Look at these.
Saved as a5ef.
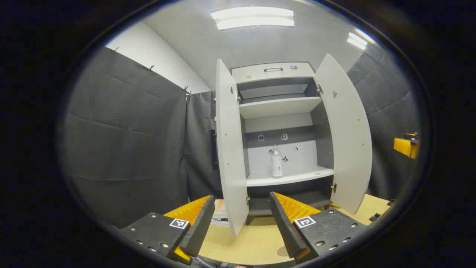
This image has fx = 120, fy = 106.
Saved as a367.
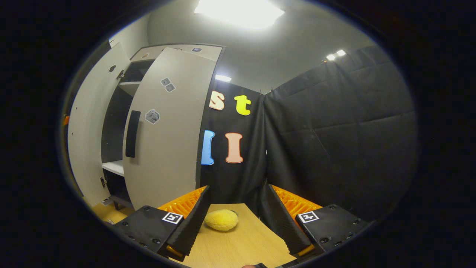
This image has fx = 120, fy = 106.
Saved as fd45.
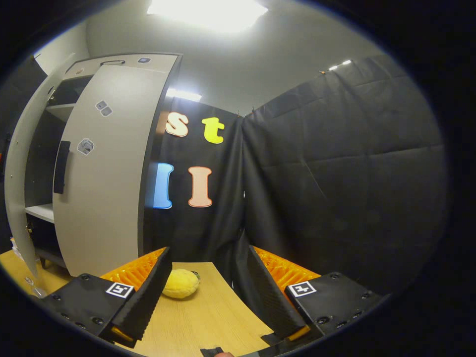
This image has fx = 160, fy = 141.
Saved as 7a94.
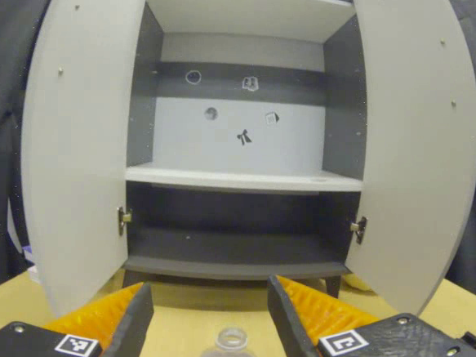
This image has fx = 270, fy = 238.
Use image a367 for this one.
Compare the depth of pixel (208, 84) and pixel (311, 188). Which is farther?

pixel (311, 188)

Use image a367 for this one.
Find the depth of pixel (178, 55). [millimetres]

415

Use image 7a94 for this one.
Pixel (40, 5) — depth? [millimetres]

736

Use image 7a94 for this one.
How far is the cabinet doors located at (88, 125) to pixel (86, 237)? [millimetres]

181

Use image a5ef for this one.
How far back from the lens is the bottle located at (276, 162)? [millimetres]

626

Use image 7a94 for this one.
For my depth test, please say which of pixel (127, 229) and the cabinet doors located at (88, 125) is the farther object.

pixel (127, 229)

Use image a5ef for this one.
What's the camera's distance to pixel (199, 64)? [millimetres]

2211

